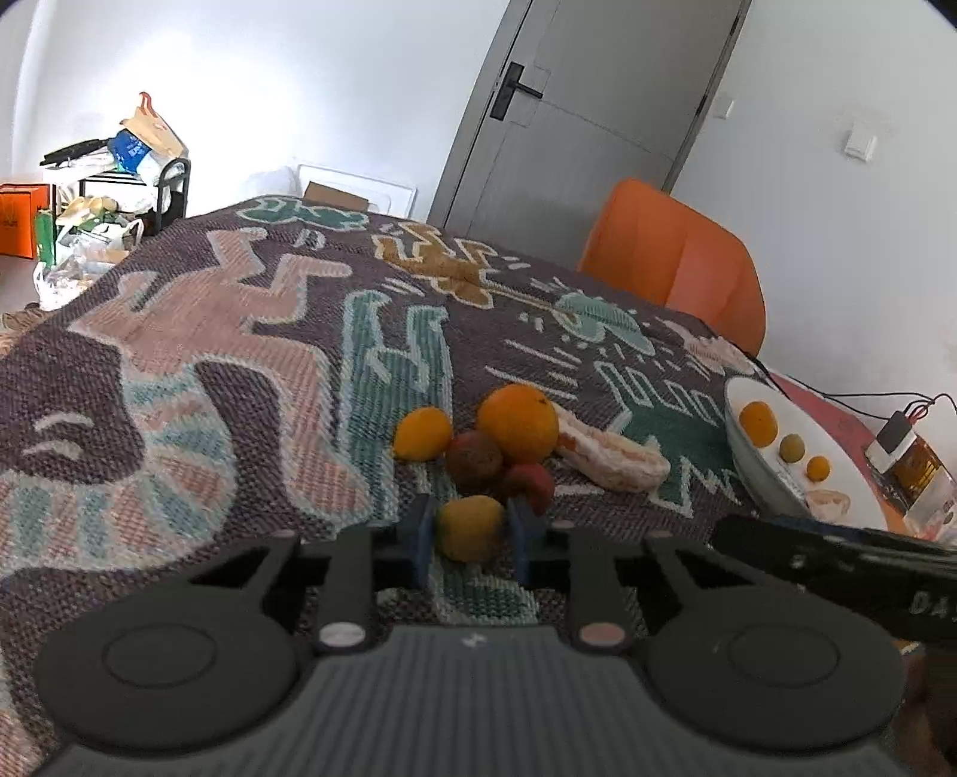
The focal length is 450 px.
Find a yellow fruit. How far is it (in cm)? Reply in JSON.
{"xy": [423, 435], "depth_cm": 18.8}
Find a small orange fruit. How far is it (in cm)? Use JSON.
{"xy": [759, 422], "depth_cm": 30.6}
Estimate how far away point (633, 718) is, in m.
0.041
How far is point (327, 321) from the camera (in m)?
0.254
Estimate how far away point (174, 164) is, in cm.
118.8
